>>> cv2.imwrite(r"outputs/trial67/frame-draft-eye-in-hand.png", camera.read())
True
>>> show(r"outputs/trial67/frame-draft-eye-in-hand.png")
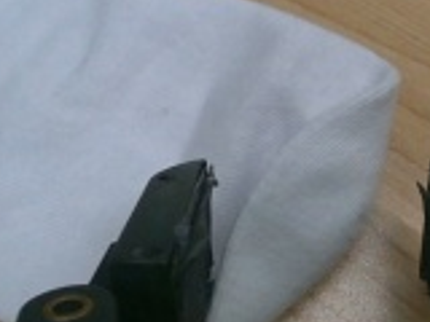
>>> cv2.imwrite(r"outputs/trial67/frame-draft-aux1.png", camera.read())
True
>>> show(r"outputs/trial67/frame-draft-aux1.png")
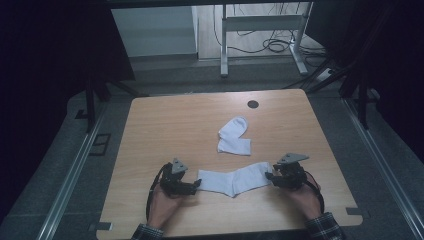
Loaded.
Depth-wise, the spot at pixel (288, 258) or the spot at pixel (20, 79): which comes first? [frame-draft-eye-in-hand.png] The spot at pixel (288, 258)
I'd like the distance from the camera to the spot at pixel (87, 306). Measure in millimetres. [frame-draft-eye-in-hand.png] 66 mm
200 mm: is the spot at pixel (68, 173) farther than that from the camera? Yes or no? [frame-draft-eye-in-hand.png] No
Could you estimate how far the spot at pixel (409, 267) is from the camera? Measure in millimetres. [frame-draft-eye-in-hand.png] 112 mm
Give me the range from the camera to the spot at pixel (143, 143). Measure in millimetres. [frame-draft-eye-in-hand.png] 105 mm
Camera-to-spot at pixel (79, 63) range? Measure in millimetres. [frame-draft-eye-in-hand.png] 119 mm
